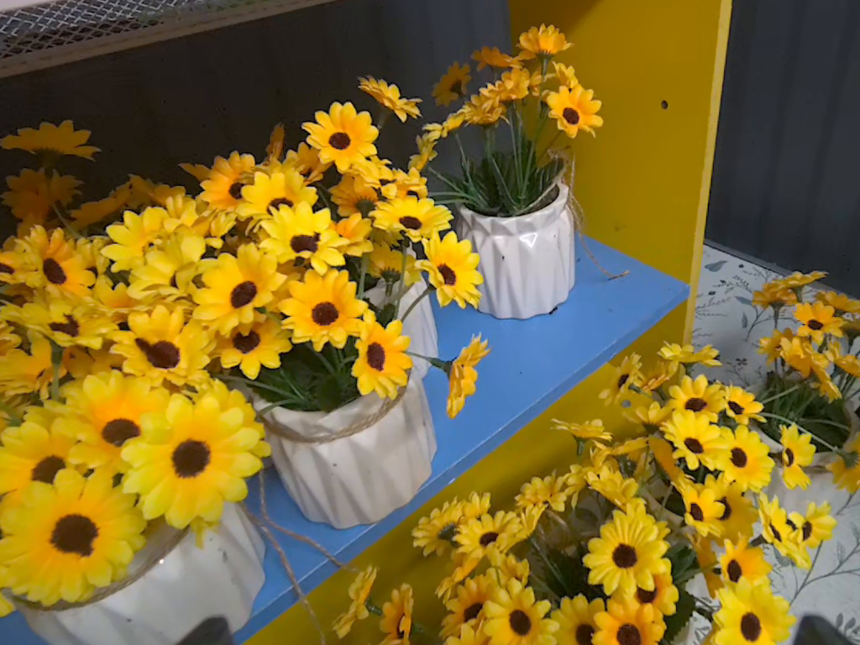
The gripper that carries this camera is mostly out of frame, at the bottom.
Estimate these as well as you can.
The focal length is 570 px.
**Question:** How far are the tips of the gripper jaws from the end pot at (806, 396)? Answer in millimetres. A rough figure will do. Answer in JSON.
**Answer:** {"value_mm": 369}

